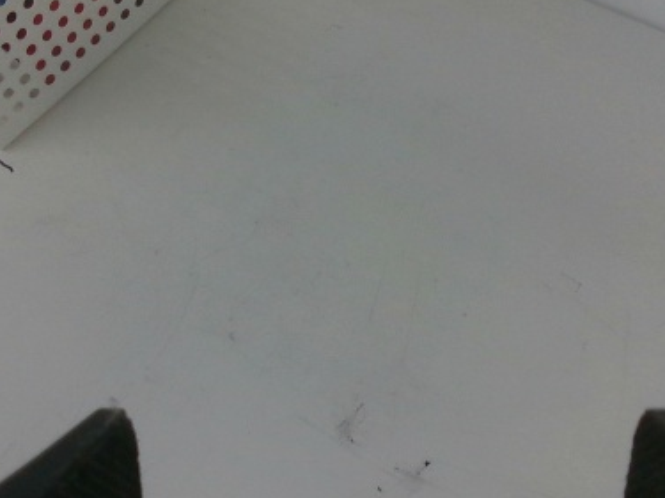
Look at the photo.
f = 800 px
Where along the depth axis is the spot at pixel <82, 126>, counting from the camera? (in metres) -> 0.613m.
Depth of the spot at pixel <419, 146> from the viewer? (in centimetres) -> 57.5cm.
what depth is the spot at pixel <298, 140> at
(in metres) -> 0.588m.
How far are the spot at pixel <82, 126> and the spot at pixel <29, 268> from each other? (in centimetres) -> 12.5cm.
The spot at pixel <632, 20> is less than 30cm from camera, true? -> No.
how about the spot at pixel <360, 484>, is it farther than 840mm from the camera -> No.
